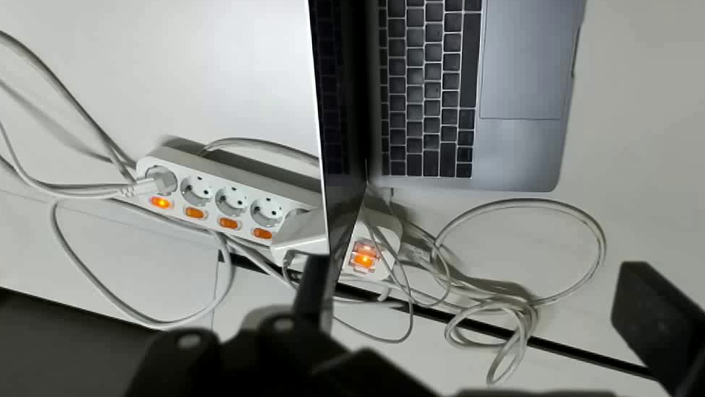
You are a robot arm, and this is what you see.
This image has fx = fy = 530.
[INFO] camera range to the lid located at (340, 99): 0.44 m
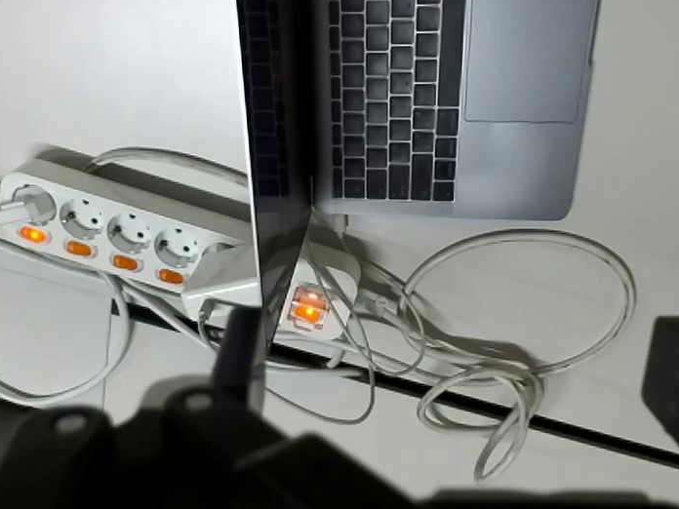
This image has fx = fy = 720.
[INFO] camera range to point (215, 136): 0.61 m
